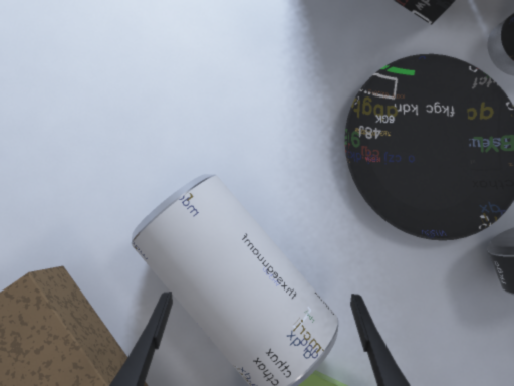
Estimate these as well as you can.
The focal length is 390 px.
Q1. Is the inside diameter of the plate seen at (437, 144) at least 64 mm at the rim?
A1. yes

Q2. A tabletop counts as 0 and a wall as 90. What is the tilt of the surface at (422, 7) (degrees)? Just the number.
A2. 90

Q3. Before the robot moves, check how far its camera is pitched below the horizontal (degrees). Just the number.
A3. 82

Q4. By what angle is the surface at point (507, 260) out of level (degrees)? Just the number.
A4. 88

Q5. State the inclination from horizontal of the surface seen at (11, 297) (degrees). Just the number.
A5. 0

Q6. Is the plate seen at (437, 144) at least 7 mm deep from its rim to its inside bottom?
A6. yes

